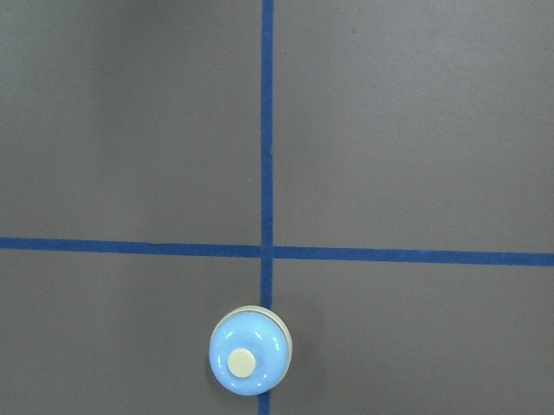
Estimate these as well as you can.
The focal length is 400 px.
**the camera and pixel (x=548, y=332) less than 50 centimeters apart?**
Yes

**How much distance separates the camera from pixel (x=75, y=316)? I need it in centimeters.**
33.6 centimeters

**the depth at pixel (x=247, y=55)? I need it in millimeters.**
336 millimeters

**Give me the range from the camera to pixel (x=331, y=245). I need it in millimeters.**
319 millimeters

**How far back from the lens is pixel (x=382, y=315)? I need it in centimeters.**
31.2 centimeters

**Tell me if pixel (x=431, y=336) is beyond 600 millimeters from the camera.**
No

